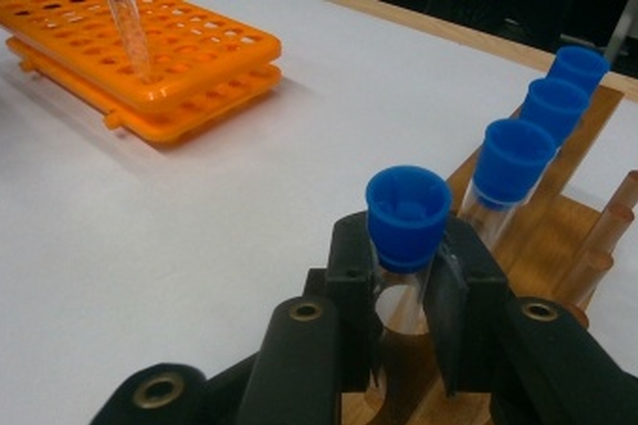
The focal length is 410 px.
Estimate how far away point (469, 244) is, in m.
0.086
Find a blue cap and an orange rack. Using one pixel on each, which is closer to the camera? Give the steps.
Blue cap: at (410, 199), depth: about 8.0 cm
Orange rack: at (212, 55), depth: about 30.1 cm
Comparison: 8.0 < 30.1
Answer: blue cap
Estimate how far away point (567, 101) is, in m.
0.114
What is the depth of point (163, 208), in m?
0.255
